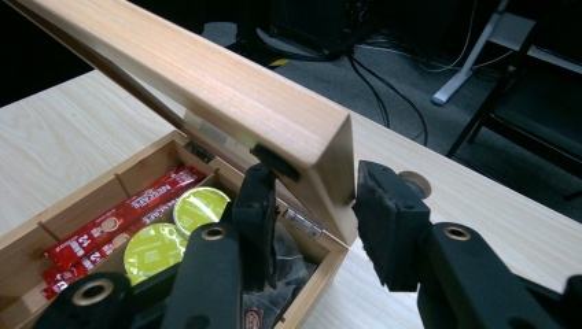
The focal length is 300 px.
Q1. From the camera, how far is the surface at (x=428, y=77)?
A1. Measured from the camera, the surface at (x=428, y=77) is 178.8 centimeters away.

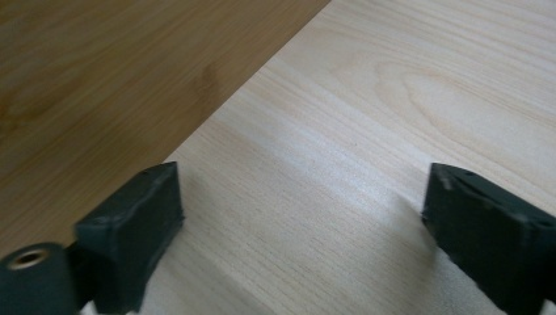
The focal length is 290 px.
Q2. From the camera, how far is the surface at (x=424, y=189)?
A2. Measured from the camera, the surface at (x=424, y=189) is 10.5 centimeters away.

